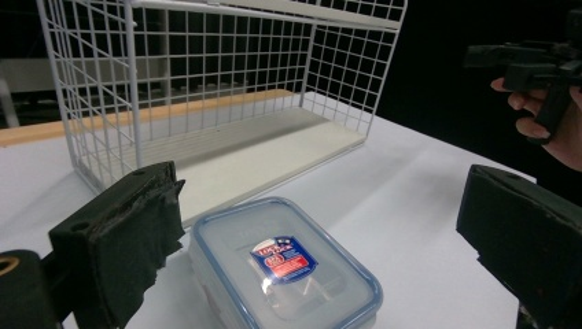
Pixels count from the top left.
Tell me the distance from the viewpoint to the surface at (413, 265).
28.8 centimetres
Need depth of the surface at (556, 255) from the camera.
6.3 centimetres
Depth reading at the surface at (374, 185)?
40.6 centimetres
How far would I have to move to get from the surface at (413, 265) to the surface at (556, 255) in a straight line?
24.6 centimetres
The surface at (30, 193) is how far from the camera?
28.2 centimetres
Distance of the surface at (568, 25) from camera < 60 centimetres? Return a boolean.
true
